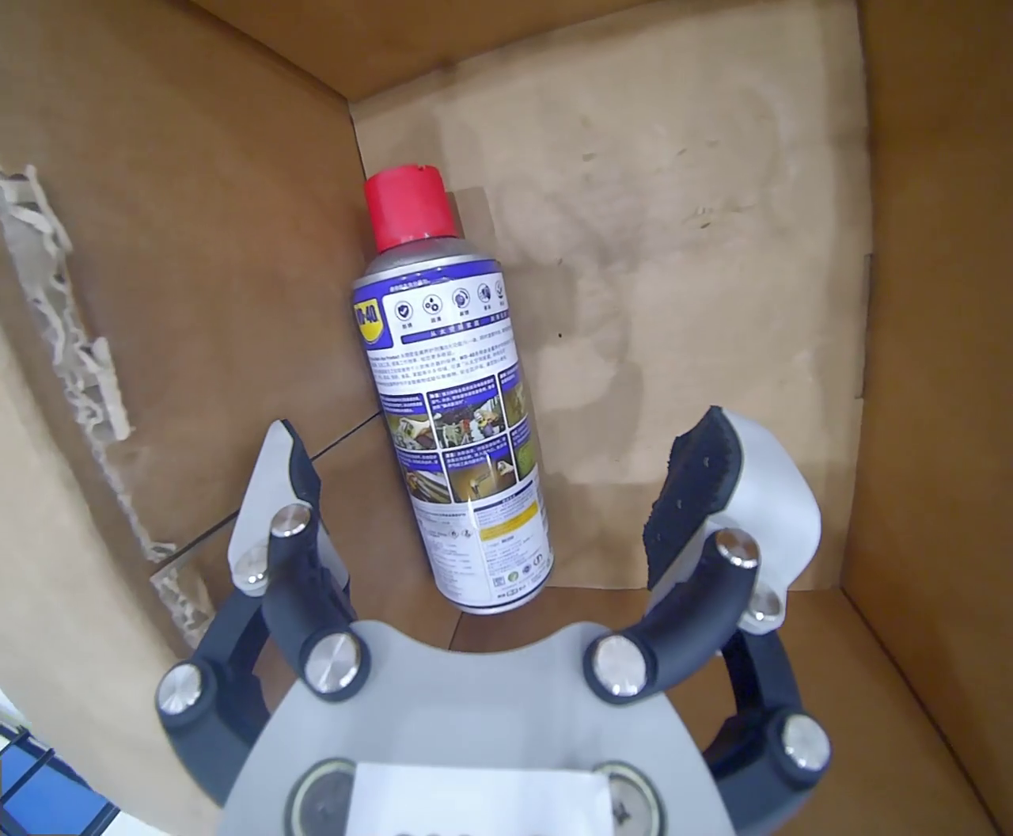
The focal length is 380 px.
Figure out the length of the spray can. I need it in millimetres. I'd put the spray can at 193 mm.
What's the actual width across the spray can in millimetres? Around 61 mm, I'd say.
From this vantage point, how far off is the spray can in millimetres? Depth: 144 mm.
